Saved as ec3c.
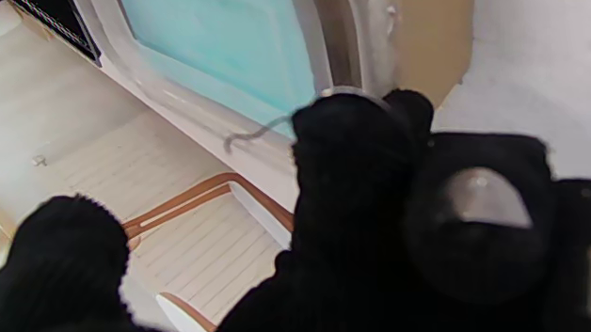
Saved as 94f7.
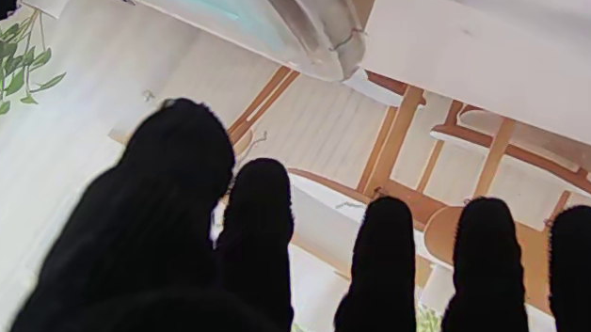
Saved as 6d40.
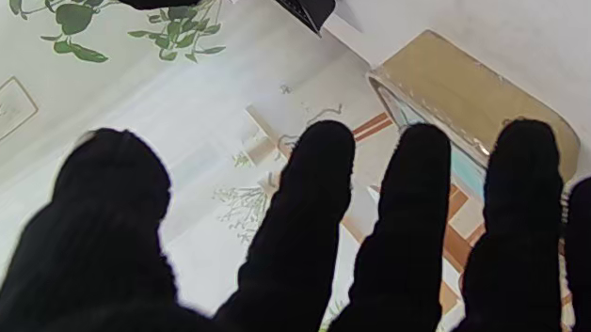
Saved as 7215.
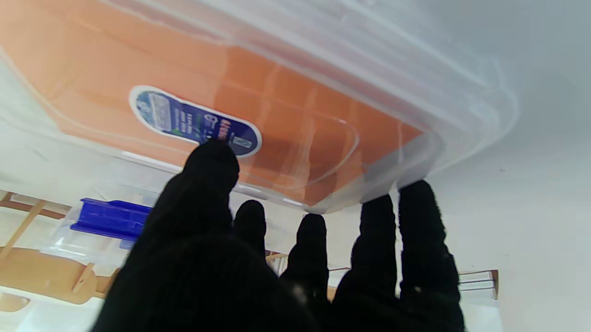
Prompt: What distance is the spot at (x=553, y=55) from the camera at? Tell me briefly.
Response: 69 millimetres or so.

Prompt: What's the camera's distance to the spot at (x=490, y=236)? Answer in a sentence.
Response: I'd estimate 194 millimetres.

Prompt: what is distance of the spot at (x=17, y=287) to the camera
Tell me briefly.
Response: Around 390 millimetres.

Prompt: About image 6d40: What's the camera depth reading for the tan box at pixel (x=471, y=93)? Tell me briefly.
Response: Roughly 329 millimetres from the viewpoint.

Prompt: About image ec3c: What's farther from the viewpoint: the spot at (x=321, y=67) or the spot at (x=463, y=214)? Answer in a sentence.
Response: The spot at (x=321, y=67) is deeper.

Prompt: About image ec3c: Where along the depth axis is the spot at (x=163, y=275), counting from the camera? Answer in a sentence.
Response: The camera is 502 millimetres from the spot at (x=163, y=275).

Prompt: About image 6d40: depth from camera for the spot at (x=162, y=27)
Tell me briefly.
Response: About 932 millimetres from the camera.

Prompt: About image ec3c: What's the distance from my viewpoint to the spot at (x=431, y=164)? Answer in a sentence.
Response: It's 75 millimetres away.

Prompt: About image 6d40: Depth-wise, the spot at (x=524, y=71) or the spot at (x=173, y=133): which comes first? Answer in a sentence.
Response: That would be the spot at (x=524, y=71).

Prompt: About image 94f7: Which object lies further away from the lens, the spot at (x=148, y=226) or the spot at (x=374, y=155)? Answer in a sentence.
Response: The spot at (x=374, y=155) is deeper.

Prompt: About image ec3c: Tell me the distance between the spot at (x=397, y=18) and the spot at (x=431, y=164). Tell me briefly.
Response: Around 69 millimetres.

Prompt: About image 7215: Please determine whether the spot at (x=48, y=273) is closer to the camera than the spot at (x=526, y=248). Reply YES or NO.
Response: NO

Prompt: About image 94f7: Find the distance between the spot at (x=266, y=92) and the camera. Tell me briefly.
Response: 560 millimetres.

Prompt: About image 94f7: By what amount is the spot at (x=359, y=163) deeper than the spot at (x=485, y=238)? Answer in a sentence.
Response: My estimate is 356 millimetres.

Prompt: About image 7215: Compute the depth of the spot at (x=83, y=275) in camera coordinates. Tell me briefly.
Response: 432 millimetres from the camera.

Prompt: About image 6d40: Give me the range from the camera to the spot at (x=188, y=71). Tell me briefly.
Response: 863 millimetres.

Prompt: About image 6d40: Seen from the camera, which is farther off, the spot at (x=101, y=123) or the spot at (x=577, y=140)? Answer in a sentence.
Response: It's the spot at (x=101, y=123).

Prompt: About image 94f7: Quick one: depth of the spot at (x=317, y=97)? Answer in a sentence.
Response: It's about 535 millimetres away.

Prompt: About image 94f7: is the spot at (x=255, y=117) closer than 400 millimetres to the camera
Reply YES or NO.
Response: NO

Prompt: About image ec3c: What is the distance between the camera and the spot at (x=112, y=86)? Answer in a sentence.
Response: That's 658 millimetres.

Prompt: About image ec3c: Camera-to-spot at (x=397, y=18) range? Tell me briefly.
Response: About 132 millimetres from the camera.

